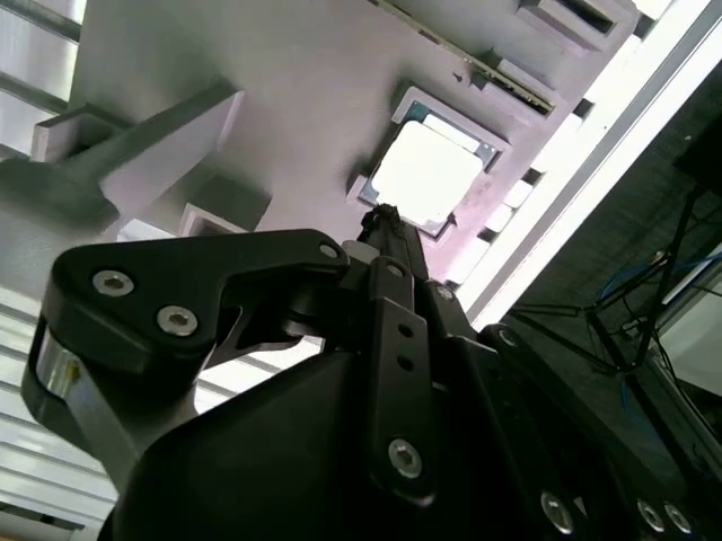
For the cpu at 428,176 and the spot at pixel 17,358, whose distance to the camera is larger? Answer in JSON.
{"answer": "spot at pixel 17,358"}
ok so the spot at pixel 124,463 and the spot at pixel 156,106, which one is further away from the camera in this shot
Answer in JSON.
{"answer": "spot at pixel 156,106"}
